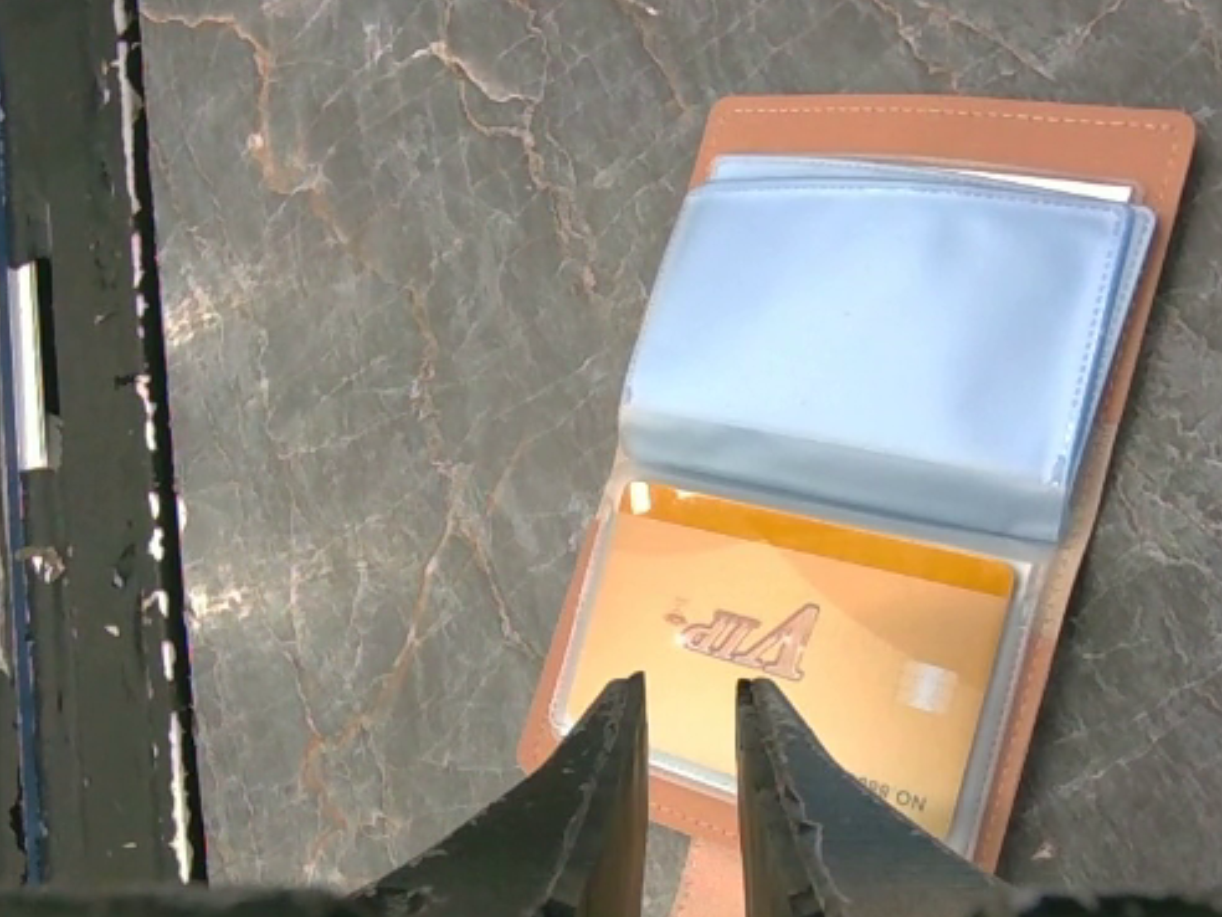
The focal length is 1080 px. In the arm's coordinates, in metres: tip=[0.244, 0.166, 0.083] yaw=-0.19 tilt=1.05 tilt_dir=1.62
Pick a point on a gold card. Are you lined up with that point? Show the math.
Gold card: at (746, 592)
Spot straight below the gripper: (838, 699)
Error right in the picture ≈ -0.015 m
Error up in the picture ≈ 0.021 m
Picture right, in the arm's axes = (cos(yaw), sin(yaw)) = (cos(-0.19), sin(-0.19)) = (0.982, -0.189)
Picture up, in the arm's axes = (-sin(yaw), cos(yaw)) = (0.189, 0.982)
Move = error right × picture right + error up × picture up = -0.015 × (0.982, -0.189) + 0.021 × (0.189, 0.982) = (-0.011, 0.023) m
Target = tip + move = (0.244, 0.166) + (-0.011, 0.023) = (0.233, 0.189) m
Distance to move = √((-0.011)² + 0.023²) = 0.025 m
Lined up (within 0.02 m)? 0.025 ≥ 0.02, so no
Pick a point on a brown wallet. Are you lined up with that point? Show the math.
Brown wallet: at (1111, 145)
Spot straight below the gripper: (838, 699)
Error right in the picture ≈ 0.058 m
Error up in the picture ≈ 0.103 m
Picture right, in the arm's axes = (cos(yaw), sin(yaw)) = (cos(-0.19), sin(-0.19)) = (0.982, -0.189)
Picture up, in the arm's axes = (-sin(yaw), cos(yaw)) = (0.189, 0.982)
Move = error right × picture right + error up × picture up = 0.058 × (0.982, -0.189) + 0.103 × (0.189, 0.982) = (0.076, 0.090) m
Target = tip + move = (0.244, 0.166) + (0.076, 0.090) = (0.320, 0.256) m
Distance to move = √(0.076² + 0.090²) = 0.118 m
Lined up (within 0.02 m)? 0.118 ≥ 0.02, so no
